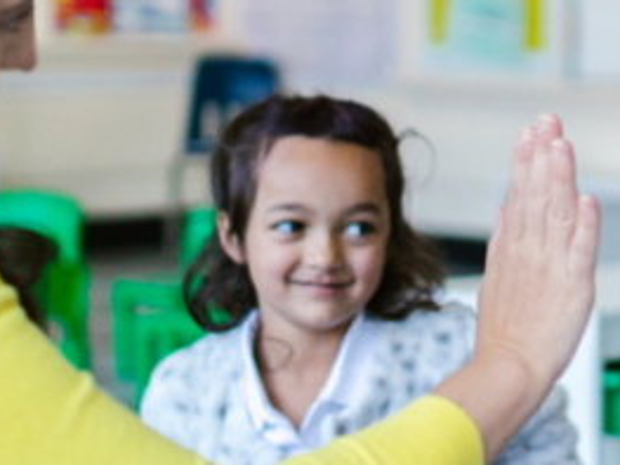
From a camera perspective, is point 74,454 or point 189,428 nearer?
point 74,454

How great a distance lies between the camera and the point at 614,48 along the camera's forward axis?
6093 millimetres

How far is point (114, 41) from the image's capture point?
710 centimetres

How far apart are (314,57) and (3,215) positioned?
10.5 ft

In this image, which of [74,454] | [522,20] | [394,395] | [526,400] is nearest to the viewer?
[74,454]

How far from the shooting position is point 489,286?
1.22 meters

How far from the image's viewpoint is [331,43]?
7516 mm

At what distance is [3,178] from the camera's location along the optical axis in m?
6.84

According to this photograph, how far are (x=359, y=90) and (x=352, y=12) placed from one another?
1.11 ft

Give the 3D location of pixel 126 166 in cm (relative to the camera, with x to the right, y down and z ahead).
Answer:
(-72, -26, 738)

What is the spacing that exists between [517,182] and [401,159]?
2.45 ft

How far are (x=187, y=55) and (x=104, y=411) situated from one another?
6422 millimetres

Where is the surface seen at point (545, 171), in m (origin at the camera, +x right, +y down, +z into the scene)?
(0.16, -0.04, 1.21)

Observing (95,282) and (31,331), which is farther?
(95,282)

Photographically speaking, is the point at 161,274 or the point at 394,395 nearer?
the point at 394,395

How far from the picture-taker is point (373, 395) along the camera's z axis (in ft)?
6.00

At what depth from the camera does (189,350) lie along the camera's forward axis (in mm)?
1980

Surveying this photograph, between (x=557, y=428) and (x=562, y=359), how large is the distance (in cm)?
60

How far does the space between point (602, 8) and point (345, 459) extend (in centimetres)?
526

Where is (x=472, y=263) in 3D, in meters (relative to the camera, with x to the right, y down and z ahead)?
(0.62, 0.12, 6.92)

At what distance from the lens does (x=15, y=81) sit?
6767 mm

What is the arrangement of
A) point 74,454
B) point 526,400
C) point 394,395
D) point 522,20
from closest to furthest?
point 74,454, point 526,400, point 394,395, point 522,20

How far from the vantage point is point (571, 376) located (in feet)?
6.91
